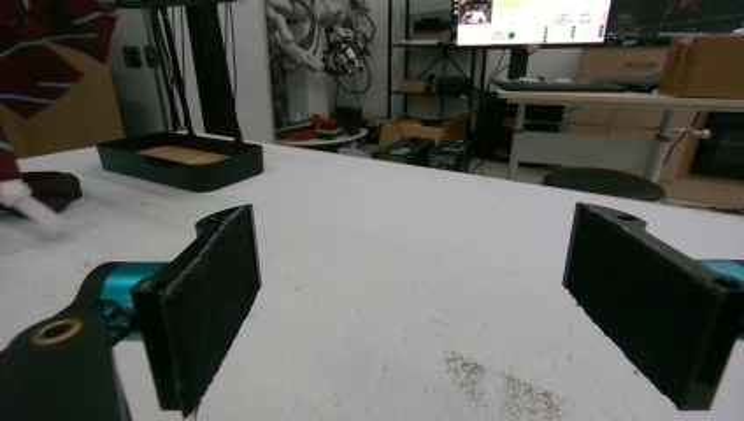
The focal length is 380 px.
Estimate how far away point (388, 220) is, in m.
0.328
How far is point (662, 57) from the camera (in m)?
1.920
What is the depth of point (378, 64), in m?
3.166
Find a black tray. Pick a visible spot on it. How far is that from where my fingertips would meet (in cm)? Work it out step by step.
Where the fingertips would meet: pixel (401, 232), depth ~ 11.2 cm
Black tray: pixel (206, 178), depth ~ 38.8 cm
Forward = object depth - fingertip depth = 38.8 - 11.2 = 27.6 cm
Right of the fingertips ~ -17.7 cm
Down from the fingertips ~ -3.9 cm
Distance = sqrt(forward**2 + right**2 + down**2) = sqrt(27.6**2 + (-17.7)**2 + (-3.9)**2) = 33.0 cm
